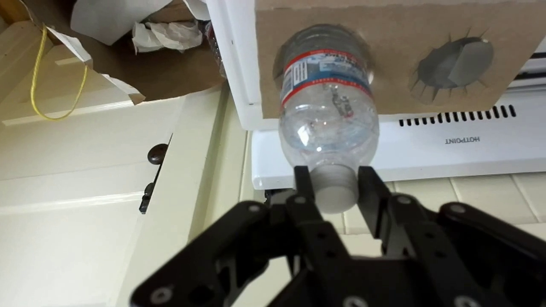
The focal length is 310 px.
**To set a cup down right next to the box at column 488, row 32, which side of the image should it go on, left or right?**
right

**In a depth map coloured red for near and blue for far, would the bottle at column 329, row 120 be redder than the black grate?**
yes

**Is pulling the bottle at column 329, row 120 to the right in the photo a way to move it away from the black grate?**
no

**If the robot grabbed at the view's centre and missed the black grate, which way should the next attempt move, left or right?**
right

